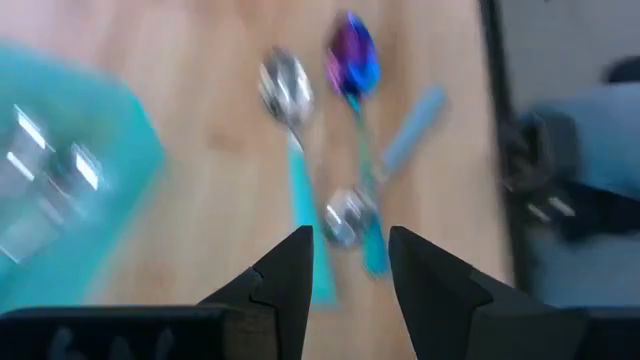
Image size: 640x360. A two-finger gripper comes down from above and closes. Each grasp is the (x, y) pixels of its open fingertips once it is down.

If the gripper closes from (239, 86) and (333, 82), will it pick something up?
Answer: No

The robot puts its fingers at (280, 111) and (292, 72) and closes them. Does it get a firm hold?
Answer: No

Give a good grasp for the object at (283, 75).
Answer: [[274, 132], [295, 53]]

